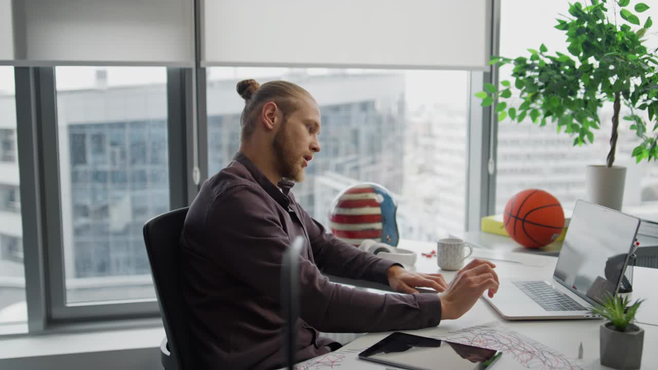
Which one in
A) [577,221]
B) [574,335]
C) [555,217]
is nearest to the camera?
[574,335]

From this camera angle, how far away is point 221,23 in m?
2.41

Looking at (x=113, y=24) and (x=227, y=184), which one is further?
(x=113, y=24)

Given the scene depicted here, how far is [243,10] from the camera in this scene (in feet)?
7.98

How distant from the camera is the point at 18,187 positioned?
2.35 meters

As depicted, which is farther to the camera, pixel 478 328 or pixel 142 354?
pixel 142 354

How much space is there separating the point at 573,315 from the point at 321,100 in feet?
5.50

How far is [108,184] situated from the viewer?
2494 mm

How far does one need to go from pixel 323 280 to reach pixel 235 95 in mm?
1561

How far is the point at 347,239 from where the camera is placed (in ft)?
6.28

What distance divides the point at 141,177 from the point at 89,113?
360 millimetres

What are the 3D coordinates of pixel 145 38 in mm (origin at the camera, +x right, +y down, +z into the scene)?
(-785, -627, 2316)

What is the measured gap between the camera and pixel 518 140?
291 centimetres

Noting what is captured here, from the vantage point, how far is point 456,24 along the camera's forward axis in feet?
8.68

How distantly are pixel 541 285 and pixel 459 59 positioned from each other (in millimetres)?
1444

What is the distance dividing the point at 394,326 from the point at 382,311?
0.14ft

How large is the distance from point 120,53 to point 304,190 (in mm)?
1046

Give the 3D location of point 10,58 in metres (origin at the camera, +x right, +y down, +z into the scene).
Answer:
(-1.29, -0.51, 2.20)

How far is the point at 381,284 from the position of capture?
5.15ft

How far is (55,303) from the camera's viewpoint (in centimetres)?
243

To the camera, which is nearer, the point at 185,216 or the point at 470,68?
the point at 185,216

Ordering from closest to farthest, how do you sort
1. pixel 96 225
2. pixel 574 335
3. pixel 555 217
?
pixel 574 335 → pixel 555 217 → pixel 96 225

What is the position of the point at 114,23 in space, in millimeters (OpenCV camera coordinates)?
(-907, -685, 2297)
